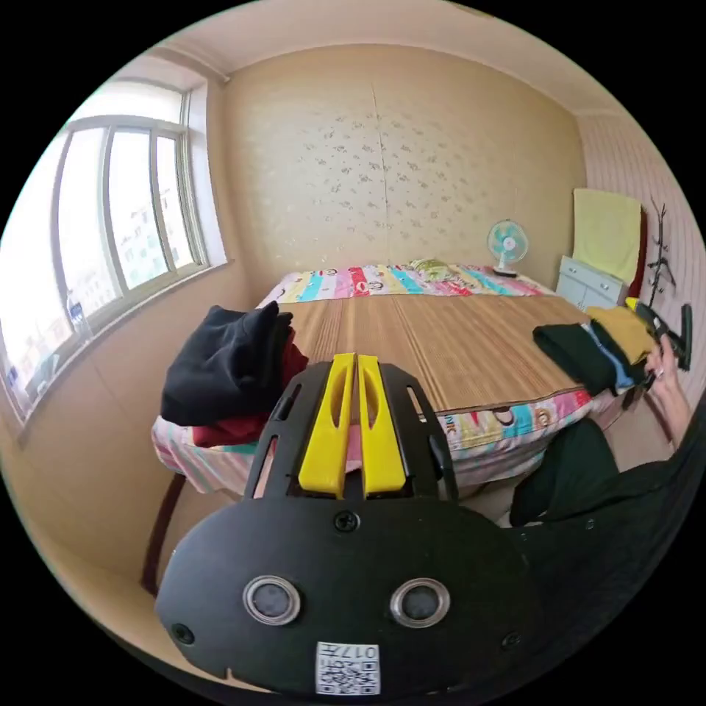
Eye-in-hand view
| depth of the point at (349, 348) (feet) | 3.6 |
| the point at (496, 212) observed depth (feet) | 7.0 |
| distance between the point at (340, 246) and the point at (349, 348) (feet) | 6.6 |
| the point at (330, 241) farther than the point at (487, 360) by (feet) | 4.9 |
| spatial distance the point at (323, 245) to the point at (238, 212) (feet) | 4.3 |
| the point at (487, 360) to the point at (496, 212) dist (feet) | 9.3 |
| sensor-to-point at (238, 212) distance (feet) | 6.8 |
